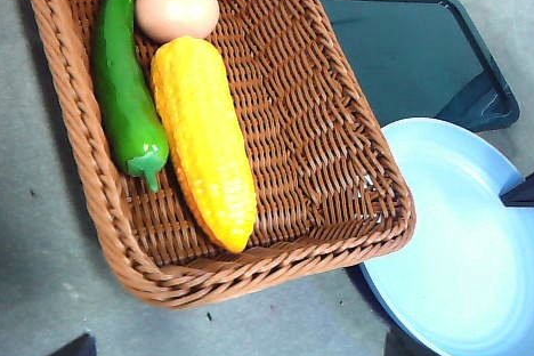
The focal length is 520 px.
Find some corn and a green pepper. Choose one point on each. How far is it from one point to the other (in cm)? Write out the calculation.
Corn: at (194, 103), depth ≈ 30.4 cm
Green pepper: at (134, 128), depth ≈ 29.4 cm
Gap across the image ≈ 3.7 cm
Depth gap = 30.4 - 29.4 = 1.0 cm
Straight-line distance = √(gap across the image² + depth gap²) = √(3.7² + 1.0²) = 3.8 cm
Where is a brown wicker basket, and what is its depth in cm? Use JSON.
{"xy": [337, 208], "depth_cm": 35.6}
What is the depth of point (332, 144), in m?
0.36
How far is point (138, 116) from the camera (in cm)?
29.9
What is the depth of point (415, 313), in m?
0.38
